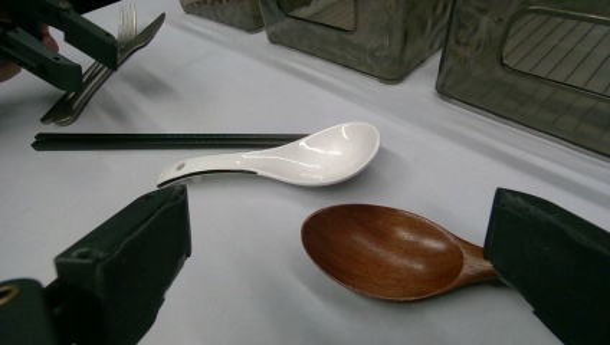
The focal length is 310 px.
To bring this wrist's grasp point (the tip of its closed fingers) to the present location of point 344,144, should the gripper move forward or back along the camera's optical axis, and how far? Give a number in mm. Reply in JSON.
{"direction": "forward", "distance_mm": 53}

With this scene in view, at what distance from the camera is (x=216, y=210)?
0.171 m

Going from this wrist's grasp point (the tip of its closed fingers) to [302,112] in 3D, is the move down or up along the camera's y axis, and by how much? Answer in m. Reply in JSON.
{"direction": "up", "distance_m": 0.048}

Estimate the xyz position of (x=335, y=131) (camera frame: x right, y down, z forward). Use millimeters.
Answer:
(17, -23, 173)

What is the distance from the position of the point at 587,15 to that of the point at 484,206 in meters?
0.089

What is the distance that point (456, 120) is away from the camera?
189 millimetres

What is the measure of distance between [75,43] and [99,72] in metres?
0.091

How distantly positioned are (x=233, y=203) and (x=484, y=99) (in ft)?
0.517

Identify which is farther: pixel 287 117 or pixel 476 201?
pixel 287 117

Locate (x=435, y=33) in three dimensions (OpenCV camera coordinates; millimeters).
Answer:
(95, -101, 227)

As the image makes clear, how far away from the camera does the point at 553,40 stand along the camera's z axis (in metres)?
0.228

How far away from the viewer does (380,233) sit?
133 millimetres

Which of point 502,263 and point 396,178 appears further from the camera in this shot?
point 396,178

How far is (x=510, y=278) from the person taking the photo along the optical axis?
0.076 m

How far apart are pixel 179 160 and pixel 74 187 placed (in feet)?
0.235

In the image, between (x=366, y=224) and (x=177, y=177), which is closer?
(x=366, y=224)

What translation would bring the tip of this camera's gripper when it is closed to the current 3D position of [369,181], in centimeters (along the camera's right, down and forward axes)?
(2.6, -0.2, 5.5)

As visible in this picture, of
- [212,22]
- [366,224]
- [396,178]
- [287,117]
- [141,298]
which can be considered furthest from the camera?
[212,22]

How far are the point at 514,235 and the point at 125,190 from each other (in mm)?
201

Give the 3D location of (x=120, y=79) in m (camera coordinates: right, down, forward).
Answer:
(-0.179, -0.090, 0.301)

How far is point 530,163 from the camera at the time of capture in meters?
0.158

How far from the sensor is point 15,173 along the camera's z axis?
22.6cm

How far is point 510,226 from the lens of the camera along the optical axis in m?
0.074

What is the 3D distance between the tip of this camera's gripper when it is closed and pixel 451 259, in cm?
5.6

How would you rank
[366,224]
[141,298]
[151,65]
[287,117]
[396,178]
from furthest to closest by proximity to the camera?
[151,65] → [287,117] → [396,178] → [366,224] → [141,298]

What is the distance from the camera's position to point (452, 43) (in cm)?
17.9

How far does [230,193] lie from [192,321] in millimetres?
69
